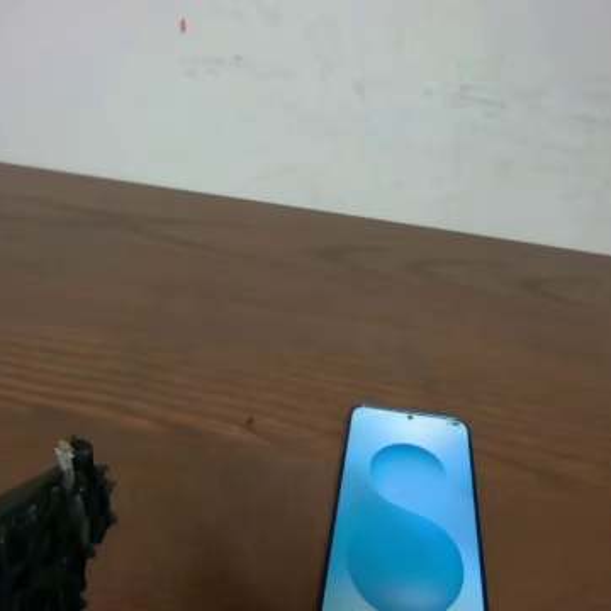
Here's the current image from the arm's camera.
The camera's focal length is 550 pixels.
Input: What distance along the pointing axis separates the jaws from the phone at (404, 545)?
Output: 117 millimetres
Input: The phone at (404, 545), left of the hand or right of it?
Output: right
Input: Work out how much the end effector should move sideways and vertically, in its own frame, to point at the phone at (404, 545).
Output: 18 millimetres right, then 149 millimetres down
